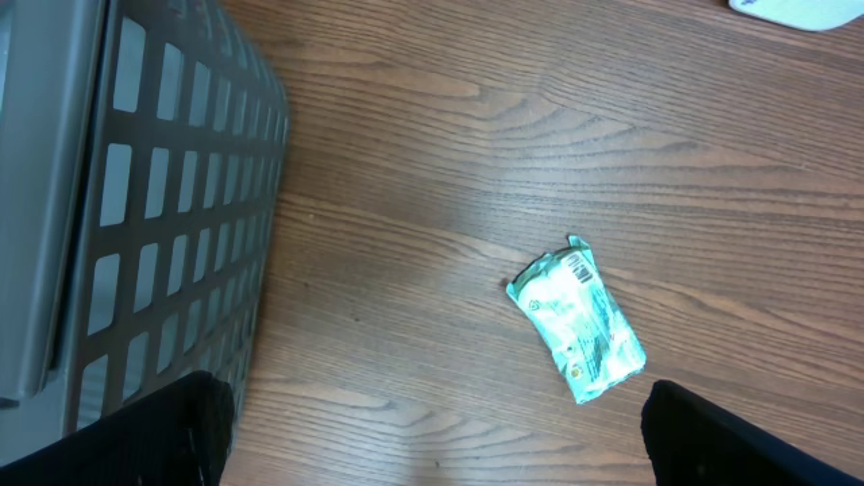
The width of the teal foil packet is sixty-five millimetres.
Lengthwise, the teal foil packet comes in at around one hundred eighteen millimetres.
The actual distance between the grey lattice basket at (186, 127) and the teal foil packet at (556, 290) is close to two hundred eighty-three millimetres.
